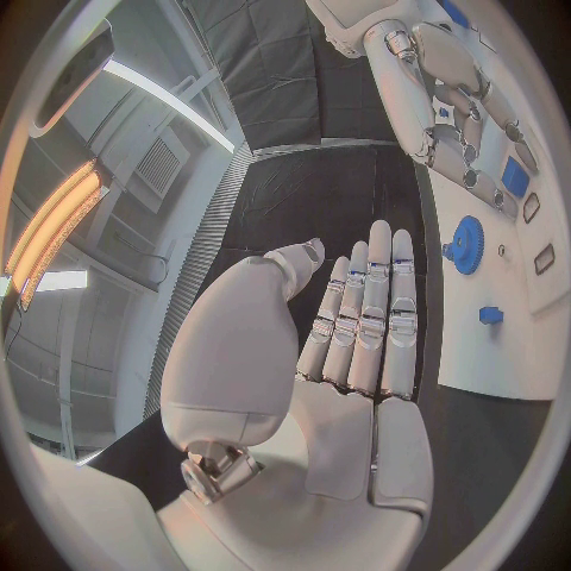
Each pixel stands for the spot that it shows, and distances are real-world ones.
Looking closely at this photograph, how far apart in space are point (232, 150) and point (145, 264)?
4.864 ft

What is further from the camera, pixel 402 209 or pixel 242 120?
pixel 242 120

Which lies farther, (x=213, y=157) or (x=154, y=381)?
(x=213, y=157)

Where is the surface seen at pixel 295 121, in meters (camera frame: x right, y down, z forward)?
(0.052, -1.019, 1.010)

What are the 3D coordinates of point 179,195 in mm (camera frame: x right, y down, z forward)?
(-1297, -858, 1544)

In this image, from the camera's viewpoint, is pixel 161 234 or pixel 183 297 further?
pixel 161 234

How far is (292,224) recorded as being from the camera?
0.975 m

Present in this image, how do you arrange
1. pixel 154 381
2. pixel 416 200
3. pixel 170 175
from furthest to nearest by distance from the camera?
pixel 170 175, pixel 154 381, pixel 416 200

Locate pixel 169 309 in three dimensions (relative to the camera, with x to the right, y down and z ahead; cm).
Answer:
(-106.8, 16.9, 121.5)

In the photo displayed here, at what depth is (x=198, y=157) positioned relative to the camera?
170.7cm

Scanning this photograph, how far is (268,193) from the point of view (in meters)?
1.151

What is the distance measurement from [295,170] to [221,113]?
189.3 cm

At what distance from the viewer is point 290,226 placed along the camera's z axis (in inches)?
38.30

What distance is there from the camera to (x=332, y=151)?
105.2 cm

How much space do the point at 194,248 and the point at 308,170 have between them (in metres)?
1.111

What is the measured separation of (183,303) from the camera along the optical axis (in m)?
1.156

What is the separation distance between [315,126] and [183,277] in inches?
58.34

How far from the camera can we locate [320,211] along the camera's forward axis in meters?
0.924

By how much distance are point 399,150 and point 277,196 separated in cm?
93.8

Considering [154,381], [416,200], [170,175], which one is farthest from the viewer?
[170,175]

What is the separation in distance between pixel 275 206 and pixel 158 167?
4.853 feet

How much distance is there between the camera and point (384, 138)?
2.943 ft

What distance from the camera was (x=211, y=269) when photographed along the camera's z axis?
1139 millimetres
